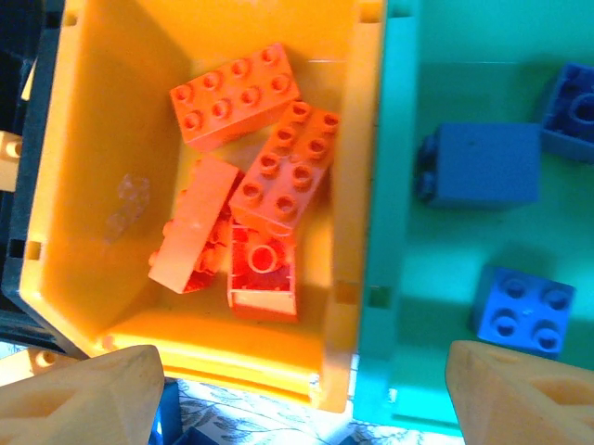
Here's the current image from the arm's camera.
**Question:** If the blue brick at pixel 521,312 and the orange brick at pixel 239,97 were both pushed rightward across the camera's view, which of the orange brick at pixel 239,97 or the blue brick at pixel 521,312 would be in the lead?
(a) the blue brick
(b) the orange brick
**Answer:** a

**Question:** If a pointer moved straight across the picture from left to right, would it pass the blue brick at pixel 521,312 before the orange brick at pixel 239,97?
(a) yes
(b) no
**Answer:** b

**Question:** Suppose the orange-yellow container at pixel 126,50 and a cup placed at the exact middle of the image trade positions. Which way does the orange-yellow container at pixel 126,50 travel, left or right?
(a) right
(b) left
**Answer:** a

